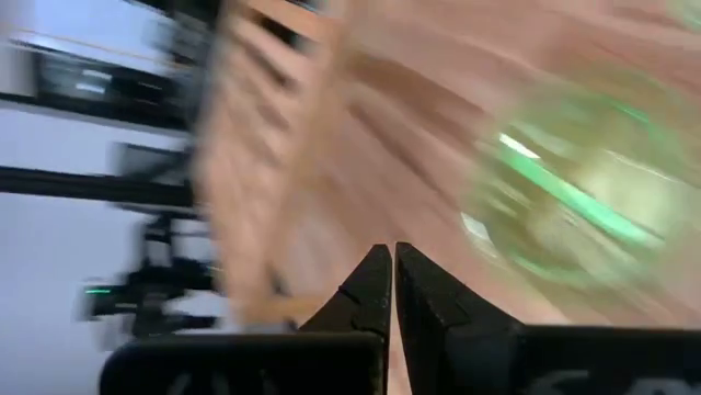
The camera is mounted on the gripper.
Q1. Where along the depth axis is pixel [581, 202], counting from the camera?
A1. 23.7 cm

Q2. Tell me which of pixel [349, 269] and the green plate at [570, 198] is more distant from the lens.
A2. pixel [349, 269]

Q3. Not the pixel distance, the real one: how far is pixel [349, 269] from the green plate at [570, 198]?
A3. 28.2 cm

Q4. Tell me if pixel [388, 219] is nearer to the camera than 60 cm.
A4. yes

